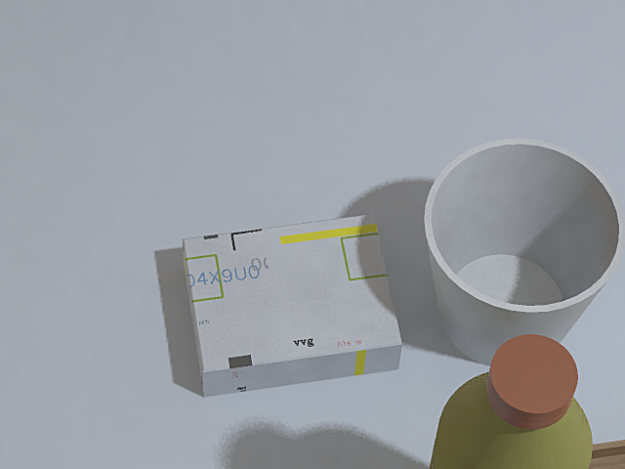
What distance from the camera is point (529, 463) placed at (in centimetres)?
65.6

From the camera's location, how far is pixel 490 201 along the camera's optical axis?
0.832m

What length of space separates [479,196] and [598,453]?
0.404 feet

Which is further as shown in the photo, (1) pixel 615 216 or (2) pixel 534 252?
(2) pixel 534 252

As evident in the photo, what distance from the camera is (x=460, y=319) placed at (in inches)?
31.59

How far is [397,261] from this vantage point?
863mm

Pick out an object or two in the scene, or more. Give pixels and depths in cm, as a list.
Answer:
- cup (519, 242): 85.4 cm

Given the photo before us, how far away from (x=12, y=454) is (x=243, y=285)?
12.4 centimetres

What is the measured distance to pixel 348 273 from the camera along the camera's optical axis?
82.9 centimetres

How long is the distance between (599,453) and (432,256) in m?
0.116

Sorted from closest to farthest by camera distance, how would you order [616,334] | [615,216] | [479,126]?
1. [615,216]
2. [616,334]
3. [479,126]

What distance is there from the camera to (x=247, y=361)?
806 millimetres

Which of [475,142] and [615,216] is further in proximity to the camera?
[475,142]

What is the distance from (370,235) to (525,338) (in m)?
0.204

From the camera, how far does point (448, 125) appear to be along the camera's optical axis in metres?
0.902

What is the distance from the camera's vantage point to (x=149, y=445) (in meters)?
0.813

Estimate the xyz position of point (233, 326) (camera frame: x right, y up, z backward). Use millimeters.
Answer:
(-34, -40, -814)

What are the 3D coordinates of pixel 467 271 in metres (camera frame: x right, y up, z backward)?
(0.071, -0.017, -0.857)
